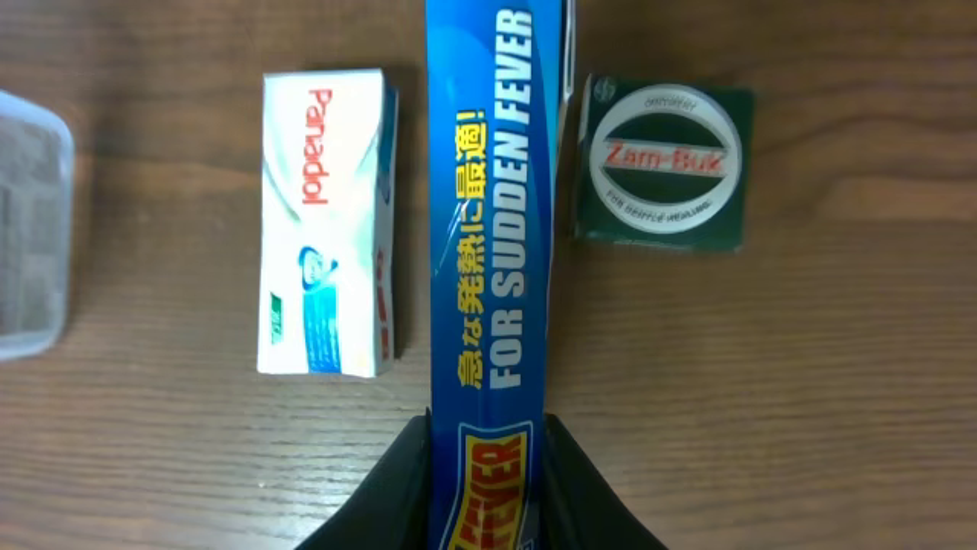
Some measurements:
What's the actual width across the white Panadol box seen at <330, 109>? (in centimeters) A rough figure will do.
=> 5
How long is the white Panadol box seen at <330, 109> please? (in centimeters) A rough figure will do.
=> 12
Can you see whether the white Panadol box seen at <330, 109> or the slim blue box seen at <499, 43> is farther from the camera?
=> white Panadol box
